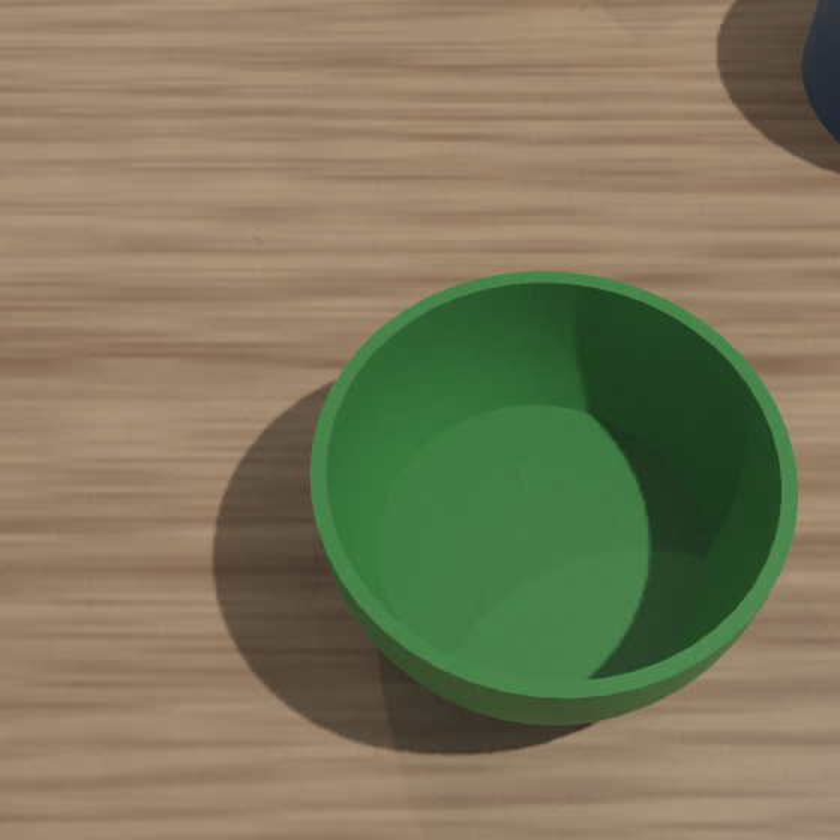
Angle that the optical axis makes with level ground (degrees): 59
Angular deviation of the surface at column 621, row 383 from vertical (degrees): 22
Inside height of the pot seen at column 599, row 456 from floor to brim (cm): 4.0
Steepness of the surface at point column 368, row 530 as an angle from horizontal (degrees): 61
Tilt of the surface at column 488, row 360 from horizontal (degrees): 73
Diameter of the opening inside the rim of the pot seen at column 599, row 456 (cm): 9.9
